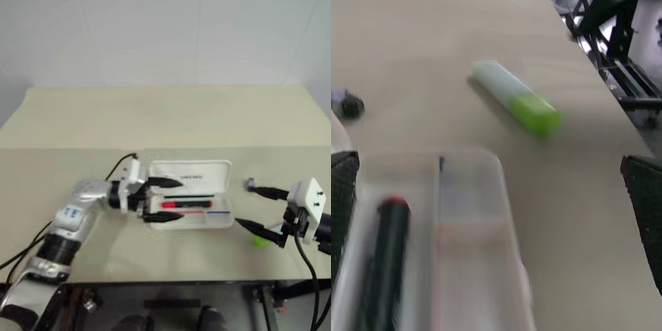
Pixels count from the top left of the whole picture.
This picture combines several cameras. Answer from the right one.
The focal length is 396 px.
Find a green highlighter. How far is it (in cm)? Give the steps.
Location: (514, 96)
Edges: (504, 108), (525, 84)
Span in the image = √((525 - 504)² + (108 - 84)²) = 32 px
Actual span ≈ 2.5 cm
Depth = focal length × actual span / span in the image = 396 × 2.5 / 32 = 30.9 cm
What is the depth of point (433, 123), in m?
0.28
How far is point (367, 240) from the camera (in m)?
0.19
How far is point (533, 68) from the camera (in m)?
0.37
